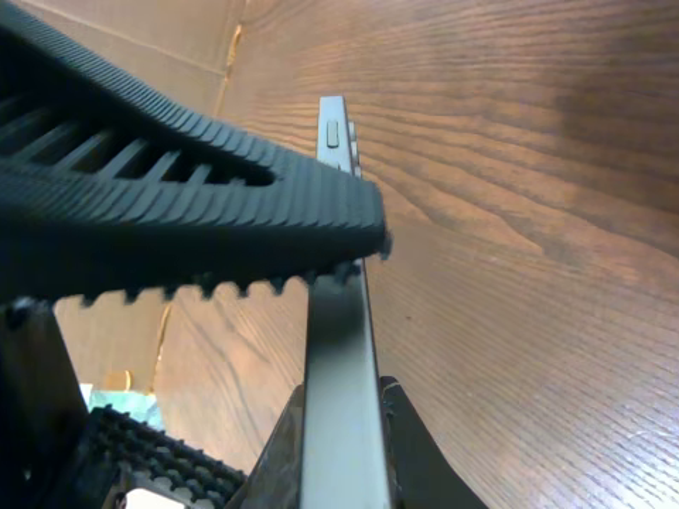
Ranking the surface at (x=77, y=458) and the surface at (x=341, y=341) by depth, the farther comes out as the surface at (x=77, y=458).
The distance between the camera and the surface at (x=10, y=464) comes out to 106 mm.
The surface at (x=174, y=62) lies at roughly 721 mm from the camera.
distance from the surface at (x=662, y=472) to the surface at (x=77, y=458) is roughly 198 mm
Relative to the camera, the surface at (x=662, y=472) sits at a depth of 170 mm.
Measured from the camera, the surface at (x=351, y=301) is 93 mm away.
From where the picture was taken, the surface at (x=154, y=390) is about 842 mm away.
The actual distance between the surface at (x=174, y=62) and the surface at (x=154, y=390) is close to 575 mm.
